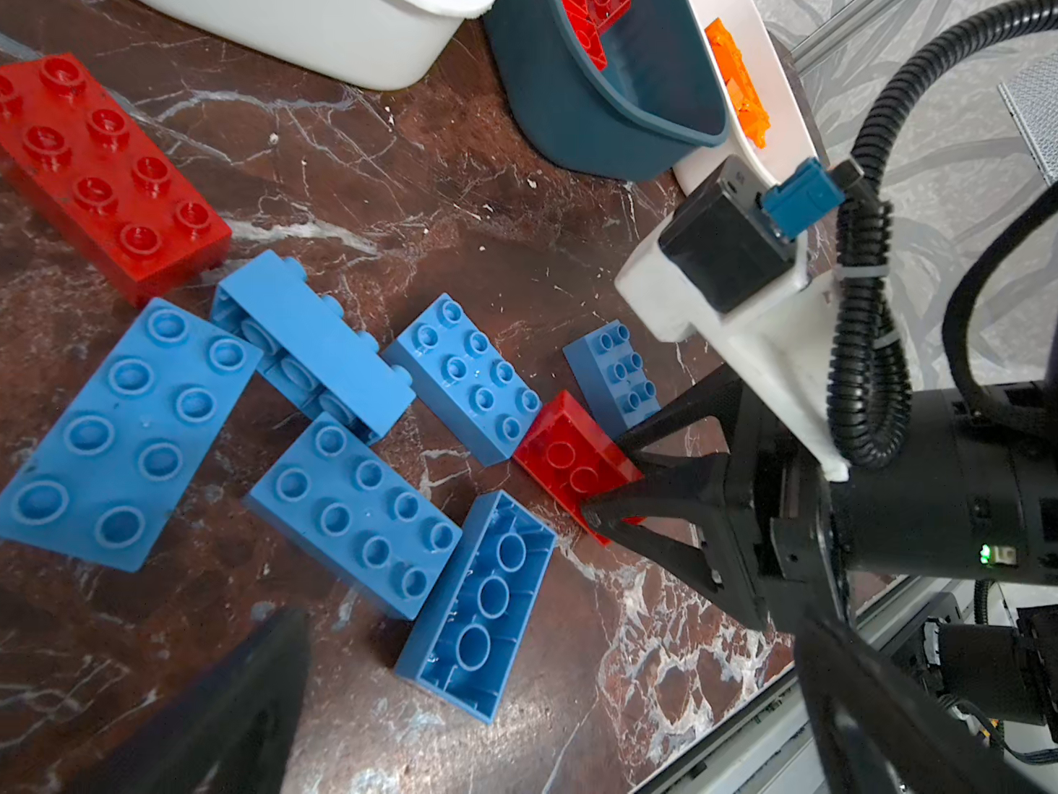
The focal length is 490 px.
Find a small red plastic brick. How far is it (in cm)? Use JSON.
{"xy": [569, 455], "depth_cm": 21.9}
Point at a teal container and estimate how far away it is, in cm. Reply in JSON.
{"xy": [613, 123], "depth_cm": 26.5}
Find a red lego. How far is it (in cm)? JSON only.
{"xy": [35, 114], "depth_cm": 13.8}
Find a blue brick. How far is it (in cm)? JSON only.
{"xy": [87, 502], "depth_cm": 11.9}
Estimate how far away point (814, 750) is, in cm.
29.4
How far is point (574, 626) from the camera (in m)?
0.217
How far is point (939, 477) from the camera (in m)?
0.143
